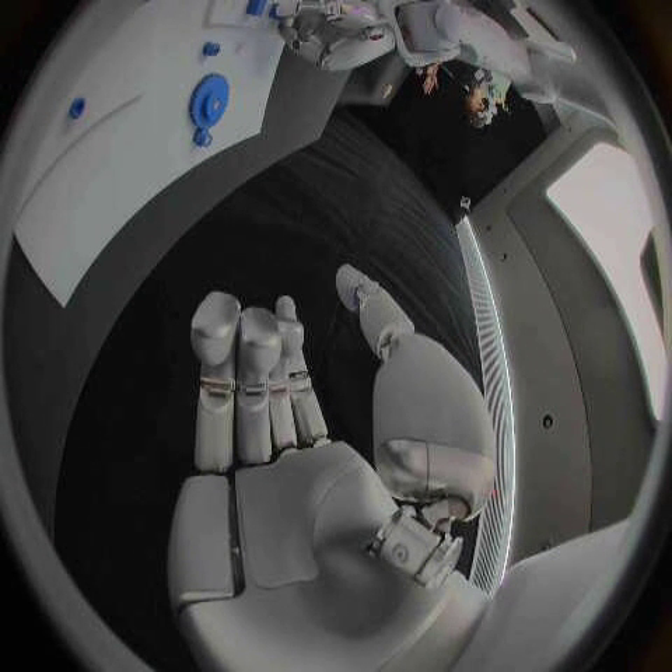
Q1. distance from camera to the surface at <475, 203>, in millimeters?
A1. 2052 millimeters

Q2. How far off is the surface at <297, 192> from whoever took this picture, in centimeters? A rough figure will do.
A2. 91 centimeters

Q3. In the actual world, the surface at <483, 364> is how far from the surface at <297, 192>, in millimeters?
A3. 1885 millimeters

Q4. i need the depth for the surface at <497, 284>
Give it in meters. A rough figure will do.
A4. 1.50 meters

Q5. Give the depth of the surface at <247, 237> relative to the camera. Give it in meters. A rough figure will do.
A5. 0.68 meters

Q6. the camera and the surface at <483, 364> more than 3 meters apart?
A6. no

